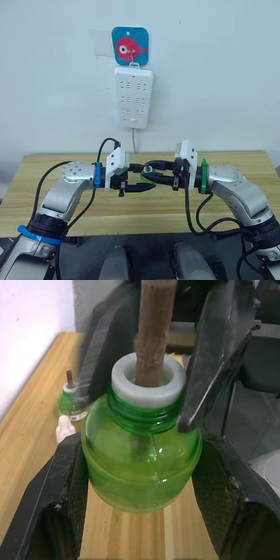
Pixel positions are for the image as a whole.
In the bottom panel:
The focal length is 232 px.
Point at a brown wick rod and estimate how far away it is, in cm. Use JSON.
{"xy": [155, 327], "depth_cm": 5.4}
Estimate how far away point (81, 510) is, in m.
0.073
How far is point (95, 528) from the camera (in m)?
0.239
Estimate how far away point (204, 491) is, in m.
0.077
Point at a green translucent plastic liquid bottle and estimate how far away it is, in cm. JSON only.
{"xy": [143, 482], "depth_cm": 7.1}
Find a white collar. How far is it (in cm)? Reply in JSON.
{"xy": [148, 397], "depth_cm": 5.9}
